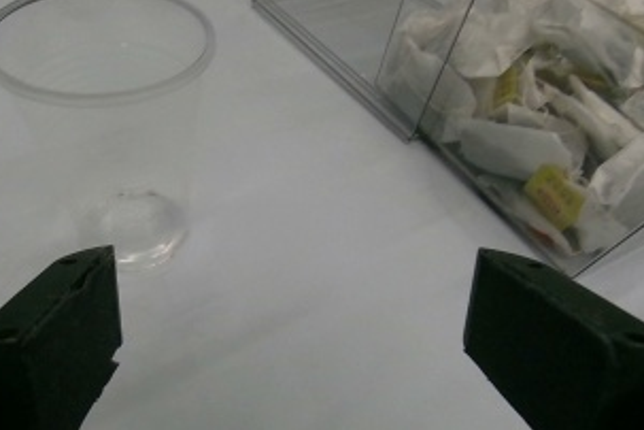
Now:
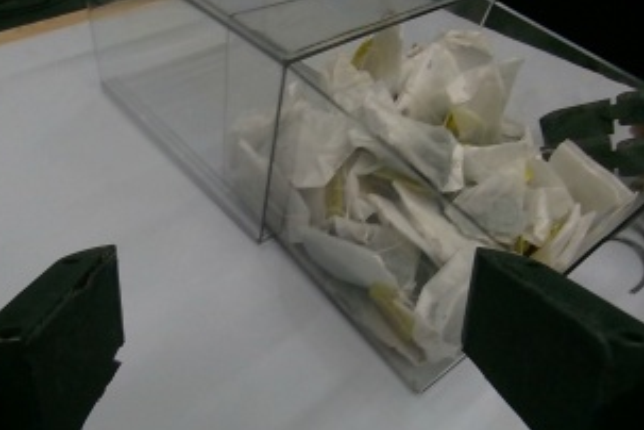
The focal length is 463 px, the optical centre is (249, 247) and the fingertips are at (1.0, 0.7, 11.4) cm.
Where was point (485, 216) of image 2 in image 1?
out of view
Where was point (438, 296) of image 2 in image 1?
[614, 176]
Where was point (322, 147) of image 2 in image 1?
[501, 39]
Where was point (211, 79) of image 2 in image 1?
out of view
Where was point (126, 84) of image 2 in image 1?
[278, 2]
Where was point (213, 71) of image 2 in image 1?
out of view
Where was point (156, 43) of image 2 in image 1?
out of view
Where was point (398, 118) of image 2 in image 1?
[588, 9]
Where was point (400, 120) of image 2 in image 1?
[589, 12]
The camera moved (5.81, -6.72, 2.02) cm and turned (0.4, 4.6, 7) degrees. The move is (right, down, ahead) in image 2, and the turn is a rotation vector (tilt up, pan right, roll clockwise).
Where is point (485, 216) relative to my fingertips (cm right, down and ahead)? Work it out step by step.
In image 1: out of view, so can't triangulate
Depth by eye ~ 20.4 cm
Right of the camera = (x - centre x) * depth / focal length = (485 - 249) * 20.4 / 463 = 10.4 cm
Down from the camera = (y - centre y) * depth / focal length = (216 - 247) * 20.4 / 463 = -1.4 cm
Offset = (right, down, depth) - fingertips = (10.4, -1.4, 20.4) - (1.0, 0.7, 11.4) = (9.4, -2.1, 9.0) cm
Would the fingertips close on that exact spot? no
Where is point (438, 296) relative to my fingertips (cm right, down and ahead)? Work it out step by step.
In image 1: (614, 176)
Lens distortion: small
Without the rotation = (614, 176) rotated by (-0.4, -4.6, -7) degrees = (547, 144)
Parallax in y = 144 - 296 = -152 px
Pixels from centre = 144 - 247 = -103 px
Depth = (focal length * move down - pixels from centre * move ahead) / parallax = (463 * (-6.72) - (-103) * 2.02) / (-152) = (-3111.36 - (-208.06)) / (-152) = -2903.3 / (-152) = 19.1 cm
Right of the camera = (x - centre x) * depth / focal length = (438 - 249) * 19.1 / 463 = 7.8 cm
Down from the camera = (y - centre y) * depth / focal length = (296 - 247) * 19.1 / 463 = 2.0 cm
Offset = (right, down, depth) - fingertips = (7.8, 2.0, 19.1) - (1.0, 0.7, 11.4) = (6.8, 1.3, 7.7) cm
Would the fingertips close on that exact spot? no
